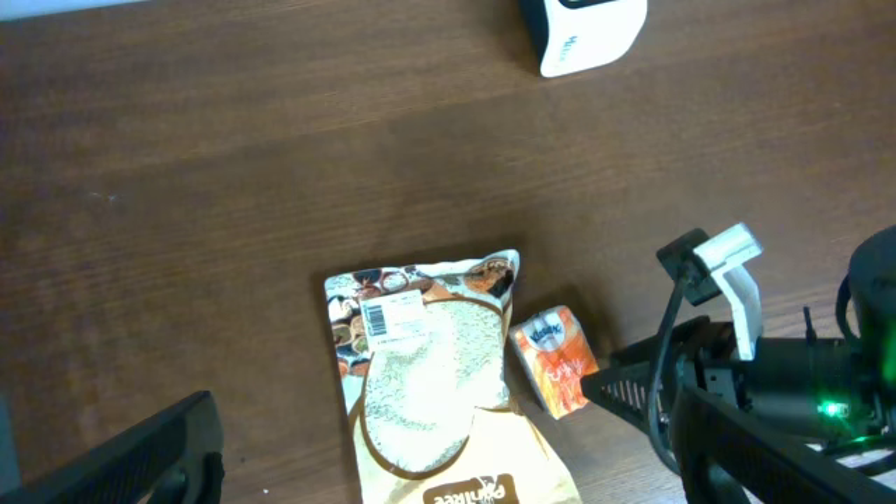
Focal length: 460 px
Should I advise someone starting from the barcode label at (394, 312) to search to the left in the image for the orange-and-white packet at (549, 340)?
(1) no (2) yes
1

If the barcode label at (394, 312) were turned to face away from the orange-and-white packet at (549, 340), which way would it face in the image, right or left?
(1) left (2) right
1

